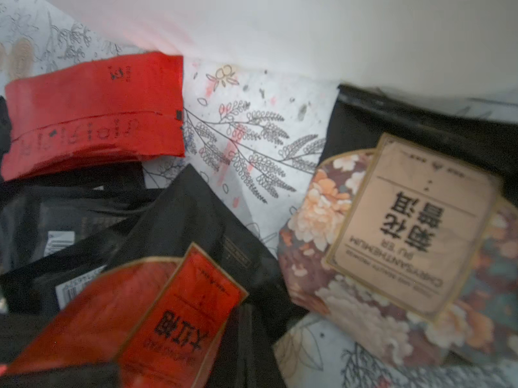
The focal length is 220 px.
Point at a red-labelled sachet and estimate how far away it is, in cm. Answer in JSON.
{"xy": [99, 112], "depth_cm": 10.5}
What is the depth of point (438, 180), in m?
0.072
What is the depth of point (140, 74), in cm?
10.9
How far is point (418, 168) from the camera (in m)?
0.075
